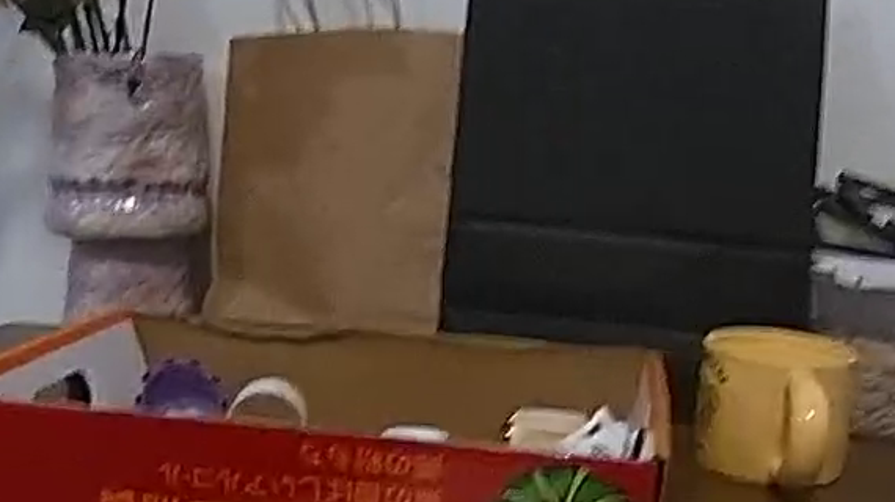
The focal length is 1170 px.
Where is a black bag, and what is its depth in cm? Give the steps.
Pixel: (636, 146)
Endpoints: (461, 86), (819, 109)
Apparent size = √((819 − 461)² + (109 − 86)²) = 359 px
Physical size ≈ 24.9 cm
Depth = focal length × physical size ÷ apparent size = 1170 × 24.9 ÷ 359 = 81.2 cm
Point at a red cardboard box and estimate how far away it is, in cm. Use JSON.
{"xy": [291, 499], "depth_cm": 48.3}
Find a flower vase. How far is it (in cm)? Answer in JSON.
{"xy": [129, 154], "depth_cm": 86.7}
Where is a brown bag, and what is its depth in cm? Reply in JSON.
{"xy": [338, 185], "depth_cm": 87.8}
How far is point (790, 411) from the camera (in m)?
0.623
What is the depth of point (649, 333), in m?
0.796
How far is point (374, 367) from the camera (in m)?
0.699
